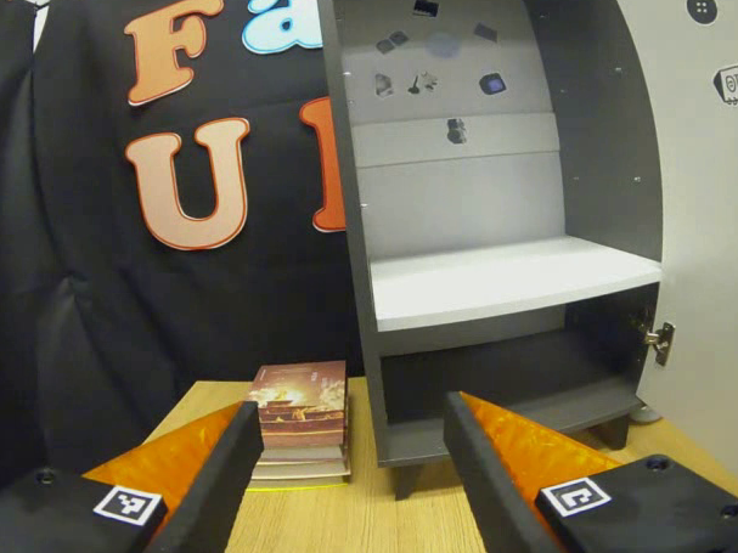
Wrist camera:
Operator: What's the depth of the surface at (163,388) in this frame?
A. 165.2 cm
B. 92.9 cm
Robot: B
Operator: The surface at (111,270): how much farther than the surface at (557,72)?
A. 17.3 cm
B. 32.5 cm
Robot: B
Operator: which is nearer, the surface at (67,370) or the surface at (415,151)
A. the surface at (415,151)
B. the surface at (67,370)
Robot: A
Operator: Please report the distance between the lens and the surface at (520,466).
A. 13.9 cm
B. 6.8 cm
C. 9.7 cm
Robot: C
